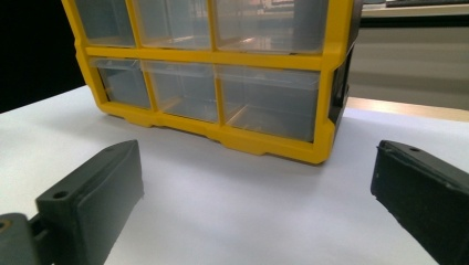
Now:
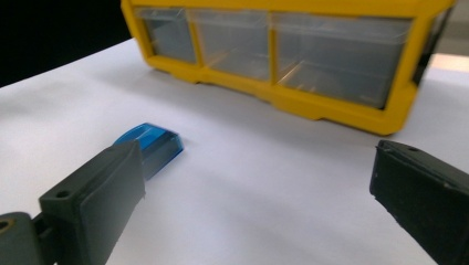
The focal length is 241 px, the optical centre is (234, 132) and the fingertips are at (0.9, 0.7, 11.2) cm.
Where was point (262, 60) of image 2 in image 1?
[212, 104]
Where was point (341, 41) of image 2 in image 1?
[274, 88]
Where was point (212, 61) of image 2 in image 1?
[166, 106]
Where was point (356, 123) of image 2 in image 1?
[294, 155]
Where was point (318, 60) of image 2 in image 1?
[259, 103]
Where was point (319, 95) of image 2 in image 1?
[262, 133]
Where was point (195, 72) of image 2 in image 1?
[149, 116]
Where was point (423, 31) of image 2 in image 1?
[328, 80]
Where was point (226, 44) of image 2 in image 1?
[178, 91]
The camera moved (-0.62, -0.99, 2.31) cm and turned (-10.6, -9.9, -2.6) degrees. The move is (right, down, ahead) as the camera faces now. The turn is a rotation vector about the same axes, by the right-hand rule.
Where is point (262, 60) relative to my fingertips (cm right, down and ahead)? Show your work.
Same point in image 1: (212, 104)
Lens distortion: small
Without the rotation = (212, 104) rotated by (10.6, 9.9, 2.6) degrees = (256, 57)
Shift in x = 256 - 262 = -6 px, too small to triangulate
Estimated depth ≈ 27.8 cm
Right of the camera = (x - centre x) * depth / focal length = (262 - 234) * 27.8 / 241 = 3.2 cm
Down from the camera = (y - centre y) * depth / focal length = (60 - 132) * 27.8 / 241 = -8.3 cm
From the fingertips = (right, down, depth) - fingertips = (3.2, -8.3, 27.8) - (0.9, 0.7, 11.2) = (2.3, -9.0, 16.6) cm
Between the fingers? no
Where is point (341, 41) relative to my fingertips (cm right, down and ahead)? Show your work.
Same point in image 1: (274, 88)
Lens distortion: small
Without the rotation = (274, 88) rotated by (10.6, 9.9, 2.6) degrees = (325, 39)
Shift in x = 325 - 341 = -16 px
Pixels from centre = 325 - 234 = 91 px
Depth = (focal length * move right - pixels from centre * move ahead) / shift = (241 * (-0.62) - 91 * 2.31) / (-16) = (-149.42 - 210.21) / (-16) = -359.63 / (-16) = 22.5 cm
Right of the camera = (x - centre x) * depth / focal length = (341 - 234) * 22.5 / 241 = 10.0 cm
Down from the camera = (y - centre y) * depth / focal length = (41 - 132) * 22.5 / 241 = -8.5 cm
From the fingertips = (right, down, depth) - fingertips = (10.0, -8.5, 22.5) - (0.9, 0.7, 11.2) = (9.1, -9.2, 11.3) cm
Between the fingers? no
